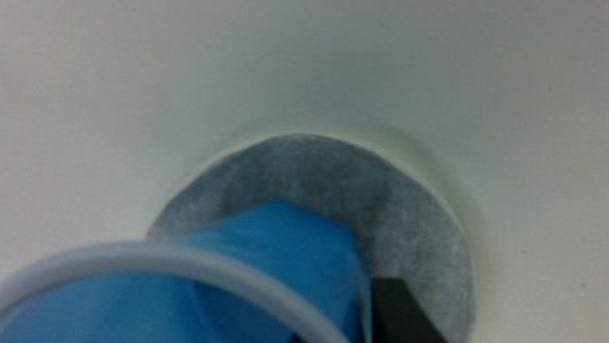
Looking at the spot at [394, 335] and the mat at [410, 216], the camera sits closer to the spot at [394, 335].
